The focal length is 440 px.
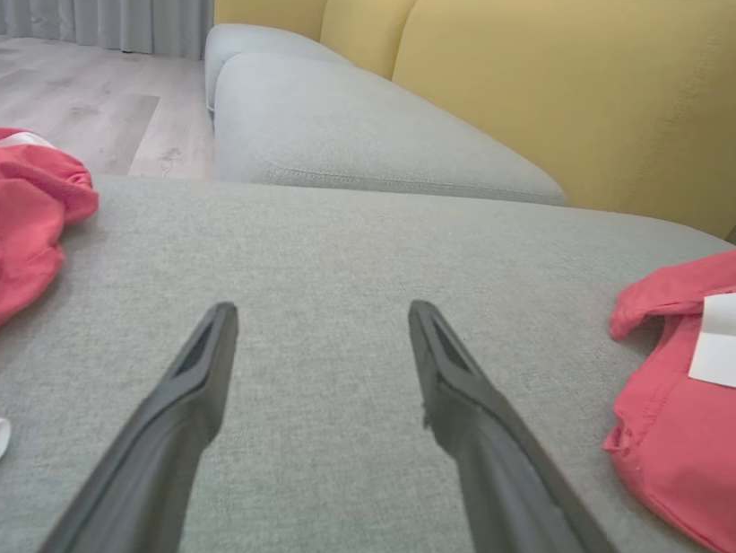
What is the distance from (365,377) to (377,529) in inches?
2.71

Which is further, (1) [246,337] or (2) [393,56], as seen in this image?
(2) [393,56]

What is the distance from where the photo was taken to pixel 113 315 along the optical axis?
20.3 centimetres

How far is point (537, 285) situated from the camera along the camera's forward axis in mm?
324

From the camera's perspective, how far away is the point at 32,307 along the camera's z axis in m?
0.194

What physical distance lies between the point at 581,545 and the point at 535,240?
37.2 centimetres

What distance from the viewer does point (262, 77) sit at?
101.3 centimetres

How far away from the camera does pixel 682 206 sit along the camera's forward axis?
77.9cm

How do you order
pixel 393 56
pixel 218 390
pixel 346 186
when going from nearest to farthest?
pixel 218 390
pixel 346 186
pixel 393 56

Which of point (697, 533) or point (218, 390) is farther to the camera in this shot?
point (697, 533)

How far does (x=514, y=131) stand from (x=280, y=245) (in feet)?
2.778

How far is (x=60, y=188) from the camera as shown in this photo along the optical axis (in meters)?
0.237

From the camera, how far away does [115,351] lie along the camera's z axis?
0.186 m

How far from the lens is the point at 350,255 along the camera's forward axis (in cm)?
30.4

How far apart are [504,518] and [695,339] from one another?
245mm

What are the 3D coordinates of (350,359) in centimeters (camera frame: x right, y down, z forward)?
(-0.9, 4.1, 21.8)

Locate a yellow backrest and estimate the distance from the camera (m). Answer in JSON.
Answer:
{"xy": [598, 73], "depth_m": 0.805}

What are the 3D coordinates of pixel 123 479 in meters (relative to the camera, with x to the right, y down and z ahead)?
(-0.035, 0.030, 0.059)
